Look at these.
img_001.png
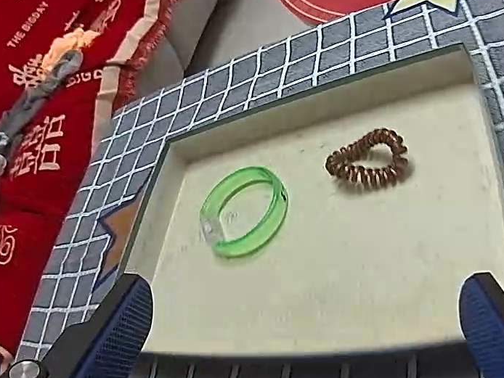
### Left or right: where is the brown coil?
right

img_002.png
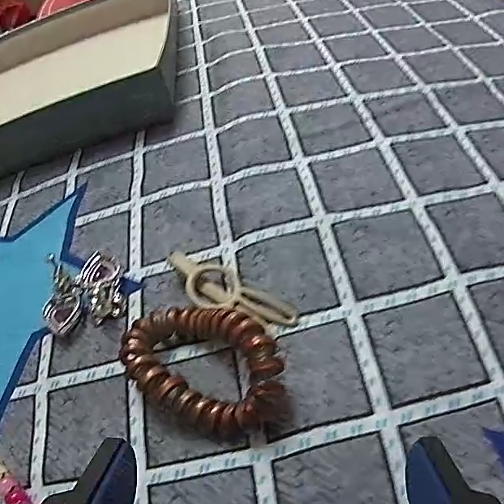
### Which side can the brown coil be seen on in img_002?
left

